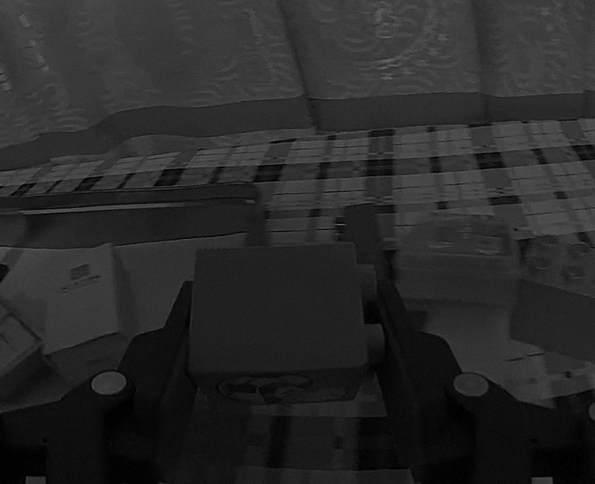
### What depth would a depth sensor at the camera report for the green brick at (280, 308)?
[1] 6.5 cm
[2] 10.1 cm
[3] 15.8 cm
[2] 10.1 cm

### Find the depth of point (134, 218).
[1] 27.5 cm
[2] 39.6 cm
[1] 27.5 cm

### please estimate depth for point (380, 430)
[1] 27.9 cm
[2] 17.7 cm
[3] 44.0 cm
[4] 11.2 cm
[2] 17.7 cm

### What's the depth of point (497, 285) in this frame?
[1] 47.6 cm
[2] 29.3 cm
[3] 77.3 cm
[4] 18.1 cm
[4] 18.1 cm

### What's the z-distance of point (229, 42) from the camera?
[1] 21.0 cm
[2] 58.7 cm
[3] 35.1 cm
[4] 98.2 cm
[3] 35.1 cm

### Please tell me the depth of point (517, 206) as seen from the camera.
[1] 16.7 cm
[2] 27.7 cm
[2] 27.7 cm

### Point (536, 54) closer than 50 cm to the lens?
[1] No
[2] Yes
[2] Yes

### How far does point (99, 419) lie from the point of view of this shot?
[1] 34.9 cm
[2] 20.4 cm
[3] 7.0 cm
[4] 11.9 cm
[3] 7.0 cm

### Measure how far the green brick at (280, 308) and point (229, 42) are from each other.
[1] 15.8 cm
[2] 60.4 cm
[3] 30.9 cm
[3] 30.9 cm

